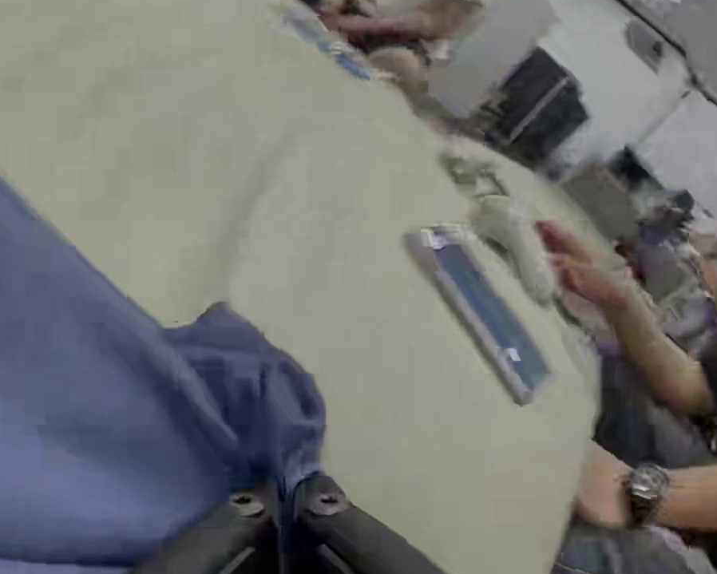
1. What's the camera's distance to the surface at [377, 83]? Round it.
Roughly 67 cm.
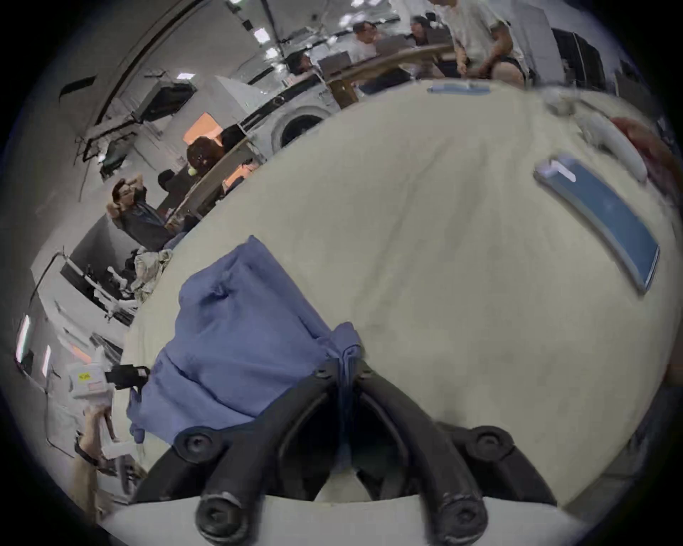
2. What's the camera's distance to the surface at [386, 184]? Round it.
Roughly 21 cm.
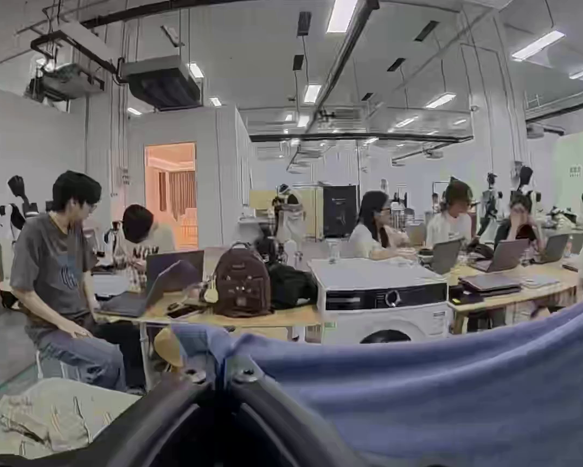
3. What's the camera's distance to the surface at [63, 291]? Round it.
Roughly 115 cm.
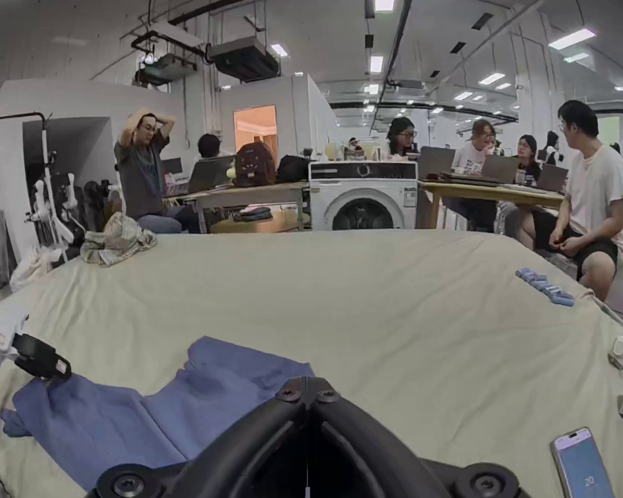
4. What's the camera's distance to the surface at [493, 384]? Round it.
Roughly 26 cm.
